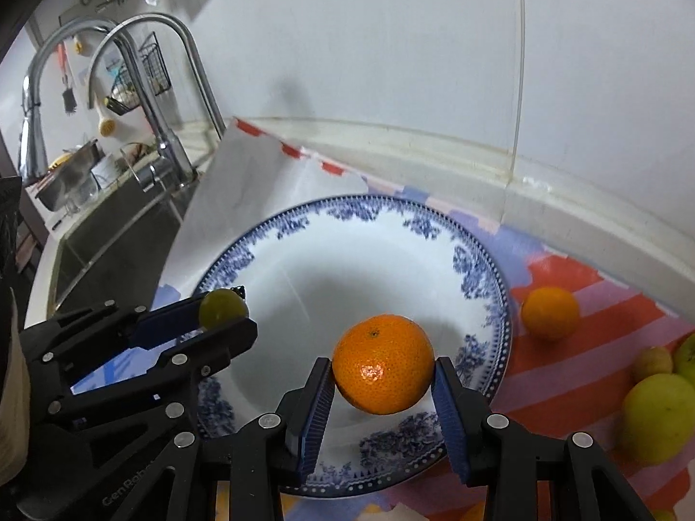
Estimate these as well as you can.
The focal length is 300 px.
> For a two-finger grasp, how wide is the orange located at (x=384, y=357)?
4.0 cm
> hey which is further back, the blue-rimmed white plate or the green tomato located at (x=222, y=304)
The blue-rimmed white plate
